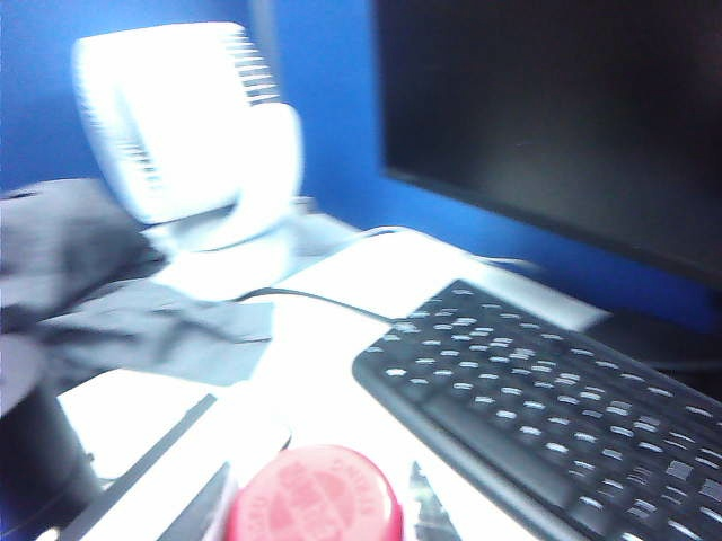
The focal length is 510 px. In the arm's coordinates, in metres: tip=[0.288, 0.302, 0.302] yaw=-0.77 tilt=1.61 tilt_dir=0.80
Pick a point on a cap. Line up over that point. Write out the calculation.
Cap: pixel (313, 489)
Going straight down, the gripper lands at: (319, 468)
Error right in the image ≈ 0.001 m
Error up in the image ≈ -0.009 m
Image right, in the arm's axes = (cos(yaw), sin(yaw)) = (cos(-0.77), sin(-0.77)) = (0.718, -0.696)
Image up, in the arm's axes = (-sin(yaw), cos(yaw)) = (0.696, 0.718)
Move = error right * image right + error up * image up = 0.001 * (0.718, -0.696) + (-0.009) * (0.696, 0.718) = (-0.006, -0.007) m
Goal = tip + move = (0.288, 0.302) + (-0.006, -0.007) = (0.282, 0.295) m
Length of the move = sqrt((-0.006)^2 + (-0.007)^2) = 0.009 m
Lined up to begin with (within 0.02 m)? 0.009 < 0.02, so yes
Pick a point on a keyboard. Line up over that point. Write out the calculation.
Keyboard: pixel (564, 406)
Going straight down, the gripper lands at: (319, 468)
Error right in the image ≈ 0.135 m
Error up in the image ≈ 0.204 m
Image right, in the arm's axes = (cos(yaw), sin(yaw)) = (cos(-0.77), sin(-0.77)) = (0.718, -0.696)
Image up, in the arm's axes = (-sin(yaw), cos(yaw)) = (0.696, 0.718)
Move = error right * image right + error up * image up = 0.135 * (0.718, -0.696) + 0.204 * (0.696, 0.718) = (0.239, 0.053) m
Goal = tip + move = (0.288, 0.302) + (0.239, 0.053) = (0.527, 0.355) m
Length of the move = sqrt(0.239^2 + 0.053^2) = 0.245 m
Lined up to begin with (within 0.02 m)? 0.245 >= 0.02, so no
